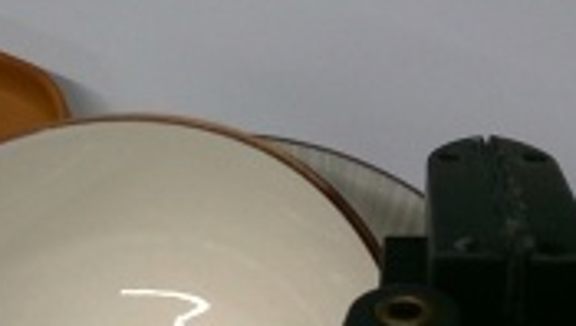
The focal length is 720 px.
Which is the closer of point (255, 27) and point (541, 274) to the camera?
point (541, 274)

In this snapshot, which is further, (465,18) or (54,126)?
(465,18)

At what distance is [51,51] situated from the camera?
0.847 ft

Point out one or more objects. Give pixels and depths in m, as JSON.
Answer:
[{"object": "bowl", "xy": [47, 304], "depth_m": 0.156}]

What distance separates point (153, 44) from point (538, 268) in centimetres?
19.5

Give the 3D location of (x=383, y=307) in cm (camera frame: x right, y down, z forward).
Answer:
(1.0, 1.5, 7.4)

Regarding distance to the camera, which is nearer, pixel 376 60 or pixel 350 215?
pixel 350 215

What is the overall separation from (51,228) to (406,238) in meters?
0.08

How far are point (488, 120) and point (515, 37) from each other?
34mm

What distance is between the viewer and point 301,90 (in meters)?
0.23

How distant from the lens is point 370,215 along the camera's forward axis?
171 millimetres

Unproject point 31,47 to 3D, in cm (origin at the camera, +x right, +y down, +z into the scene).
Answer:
(-8.5, -4.0, 26.0)

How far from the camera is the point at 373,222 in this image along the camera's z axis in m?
0.17

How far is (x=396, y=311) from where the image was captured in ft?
0.25

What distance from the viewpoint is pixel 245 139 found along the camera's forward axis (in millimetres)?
137

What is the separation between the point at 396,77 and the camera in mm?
223

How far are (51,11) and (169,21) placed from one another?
0.04 meters

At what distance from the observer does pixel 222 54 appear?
0.24 meters
